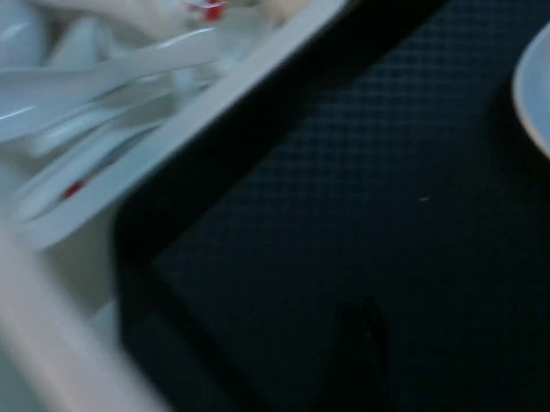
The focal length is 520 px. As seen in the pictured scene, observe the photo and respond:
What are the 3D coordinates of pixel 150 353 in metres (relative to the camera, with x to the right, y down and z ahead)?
(-0.075, 0.090, 0.313)

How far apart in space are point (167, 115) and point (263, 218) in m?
0.090

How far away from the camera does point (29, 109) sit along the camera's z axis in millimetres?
290

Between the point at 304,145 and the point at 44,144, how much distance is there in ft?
0.522

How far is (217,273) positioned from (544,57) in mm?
267

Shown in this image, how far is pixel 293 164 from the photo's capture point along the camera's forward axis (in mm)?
346

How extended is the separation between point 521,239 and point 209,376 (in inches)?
8.49

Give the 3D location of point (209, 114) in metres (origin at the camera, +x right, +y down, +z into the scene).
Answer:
(-0.035, -0.048, 0.273)

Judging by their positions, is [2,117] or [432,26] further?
[432,26]

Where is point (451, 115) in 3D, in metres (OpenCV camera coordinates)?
(0.121, -0.062, 0.356)

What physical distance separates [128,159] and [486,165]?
0.232 metres

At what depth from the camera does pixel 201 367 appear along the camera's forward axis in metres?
0.312

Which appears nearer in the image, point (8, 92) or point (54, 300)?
point (54, 300)

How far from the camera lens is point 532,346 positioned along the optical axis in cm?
31.8

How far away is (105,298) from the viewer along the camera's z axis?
0.323 m

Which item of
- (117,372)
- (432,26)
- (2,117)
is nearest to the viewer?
(117,372)

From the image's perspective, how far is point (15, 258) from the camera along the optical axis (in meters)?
0.199

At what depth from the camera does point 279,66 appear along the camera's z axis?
0.289 metres

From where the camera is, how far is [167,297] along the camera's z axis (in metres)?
0.322

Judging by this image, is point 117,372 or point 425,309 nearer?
point 117,372

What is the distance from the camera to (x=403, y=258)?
0.331m

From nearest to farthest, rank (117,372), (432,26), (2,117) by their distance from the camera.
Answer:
1. (117,372)
2. (2,117)
3. (432,26)

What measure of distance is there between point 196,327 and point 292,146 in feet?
0.438
